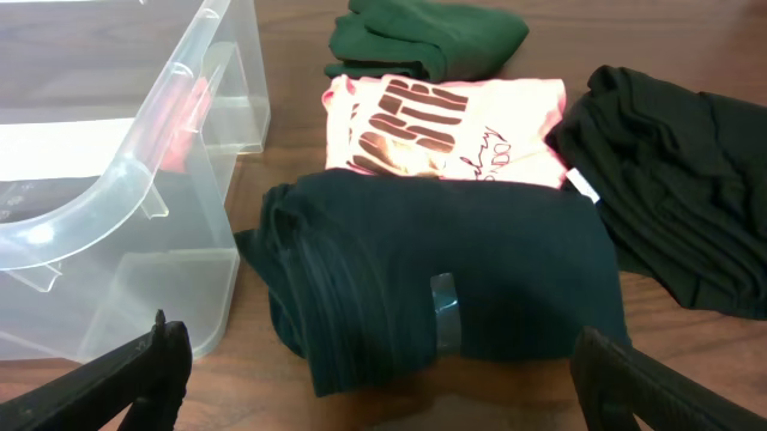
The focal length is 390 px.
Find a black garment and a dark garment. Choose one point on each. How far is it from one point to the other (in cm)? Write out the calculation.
Black garment: at (662, 143), depth ≈ 23.9 cm
Dark garment: at (361, 234), depth ≈ 21.5 cm
Gap across the image ≈ 19.4 cm
Depth gap = 23.9 - 21.5 = 2.4 cm
Distance = sqrt(gap across the image^2 + depth gap^2) = sqrt(19.4^2 + 2.4^2) = 19.5 cm
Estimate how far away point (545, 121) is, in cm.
28.0
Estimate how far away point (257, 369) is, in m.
0.211
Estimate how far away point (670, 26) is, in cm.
44.6
